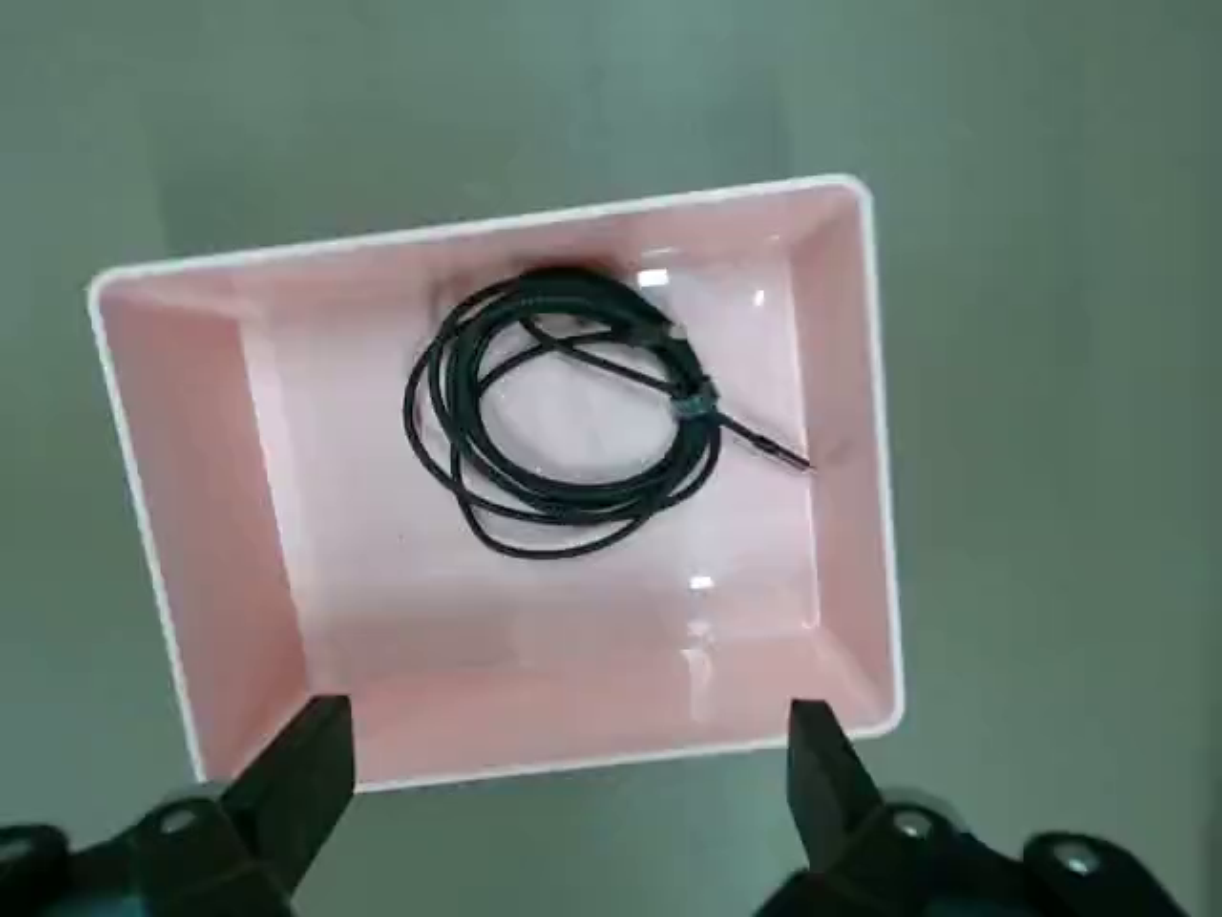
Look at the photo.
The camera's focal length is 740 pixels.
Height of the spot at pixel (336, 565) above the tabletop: 0cm
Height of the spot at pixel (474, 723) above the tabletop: 5cm
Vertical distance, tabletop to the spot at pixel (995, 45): 0cm
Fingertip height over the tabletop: 26cm
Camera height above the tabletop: 41cm
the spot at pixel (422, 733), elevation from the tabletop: 6cm
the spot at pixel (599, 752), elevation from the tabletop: 9cm
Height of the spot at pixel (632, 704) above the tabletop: 5cm
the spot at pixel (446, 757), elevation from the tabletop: 8cm
